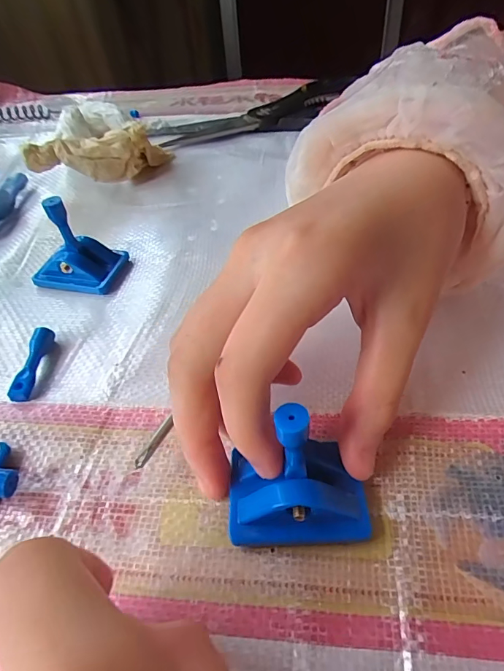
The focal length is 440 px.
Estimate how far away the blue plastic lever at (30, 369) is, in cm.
19.6
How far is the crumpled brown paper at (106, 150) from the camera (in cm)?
30.9
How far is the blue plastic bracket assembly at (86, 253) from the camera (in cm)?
23.2
